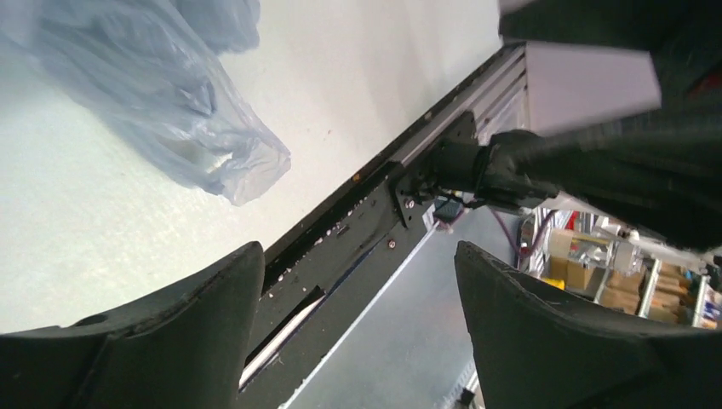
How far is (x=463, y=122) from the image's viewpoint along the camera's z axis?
516mm

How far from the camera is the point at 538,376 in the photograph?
0.260ft

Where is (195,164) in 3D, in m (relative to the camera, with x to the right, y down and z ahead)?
(-0.123, -0.031, 0.267)

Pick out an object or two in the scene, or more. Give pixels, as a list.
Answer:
- boxes (582,268)
- trash bag (170,111)

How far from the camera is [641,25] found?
0.176m

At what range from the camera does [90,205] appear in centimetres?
22.5

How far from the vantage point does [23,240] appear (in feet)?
0.672

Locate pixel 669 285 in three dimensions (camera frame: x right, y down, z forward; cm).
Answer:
(296.6, 76.2, 350.0)

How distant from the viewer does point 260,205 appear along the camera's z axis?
313 mm

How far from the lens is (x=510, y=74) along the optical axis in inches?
24.12

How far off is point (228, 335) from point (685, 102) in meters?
0.157

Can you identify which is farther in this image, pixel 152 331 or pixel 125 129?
pixel 125 129

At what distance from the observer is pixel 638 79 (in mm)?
552

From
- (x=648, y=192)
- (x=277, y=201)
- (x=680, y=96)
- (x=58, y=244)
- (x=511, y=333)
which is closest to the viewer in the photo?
(x=511, y=333)

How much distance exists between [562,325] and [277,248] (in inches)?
11.41

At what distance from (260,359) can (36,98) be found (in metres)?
0.260

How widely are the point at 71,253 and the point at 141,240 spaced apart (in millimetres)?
39

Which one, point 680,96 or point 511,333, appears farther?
point 680,96
